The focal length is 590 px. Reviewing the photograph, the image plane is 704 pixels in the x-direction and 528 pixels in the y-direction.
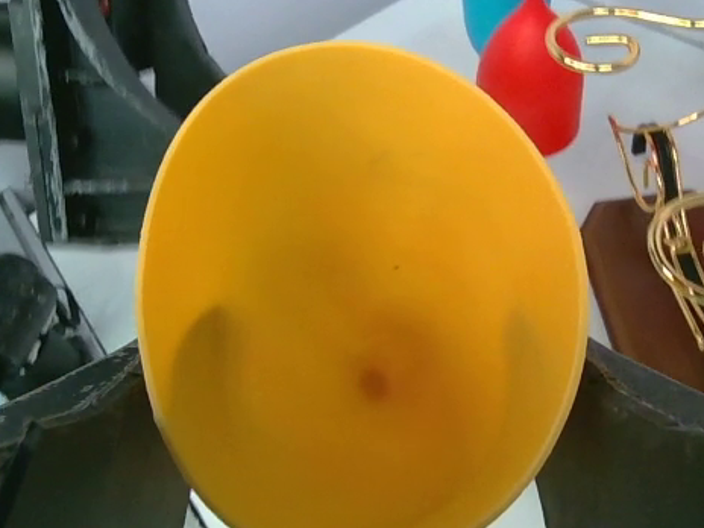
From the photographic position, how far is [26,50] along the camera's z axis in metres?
0.20

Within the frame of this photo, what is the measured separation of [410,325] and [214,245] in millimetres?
50

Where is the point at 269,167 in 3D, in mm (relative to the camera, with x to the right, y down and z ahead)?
(-17, -20, 122)

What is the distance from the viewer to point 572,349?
9.5 centimetres

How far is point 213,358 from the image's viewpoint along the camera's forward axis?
113 mm

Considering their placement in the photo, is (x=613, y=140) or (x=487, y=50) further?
(x=613, y=140)

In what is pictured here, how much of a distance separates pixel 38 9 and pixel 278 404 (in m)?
0.16

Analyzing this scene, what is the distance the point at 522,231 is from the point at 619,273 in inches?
16.45

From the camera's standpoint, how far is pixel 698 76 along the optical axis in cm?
62.9

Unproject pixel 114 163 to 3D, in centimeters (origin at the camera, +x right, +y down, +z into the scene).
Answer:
(-8.7, -3.7, 21.8)

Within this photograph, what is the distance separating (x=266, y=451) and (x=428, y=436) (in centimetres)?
3.4

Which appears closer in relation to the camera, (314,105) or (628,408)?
(628,408)

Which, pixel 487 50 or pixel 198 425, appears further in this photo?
pixel 487 50

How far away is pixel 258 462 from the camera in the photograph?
0.350ft

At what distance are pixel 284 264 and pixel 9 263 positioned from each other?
0.39m

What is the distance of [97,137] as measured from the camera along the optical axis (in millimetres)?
214

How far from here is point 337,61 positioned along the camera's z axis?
0.371ft

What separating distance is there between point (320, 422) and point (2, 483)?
70 millimetres

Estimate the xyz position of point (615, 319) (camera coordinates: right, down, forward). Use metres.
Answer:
(0.208, 0.044, 0.461)

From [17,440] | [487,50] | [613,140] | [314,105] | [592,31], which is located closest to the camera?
[17,440]

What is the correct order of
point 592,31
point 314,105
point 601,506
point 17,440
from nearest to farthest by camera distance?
1. point 17,440
2. point 601,506
3. point 314,105
4. point 592,31

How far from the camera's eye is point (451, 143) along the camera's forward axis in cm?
11.7

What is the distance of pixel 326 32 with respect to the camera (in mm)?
861
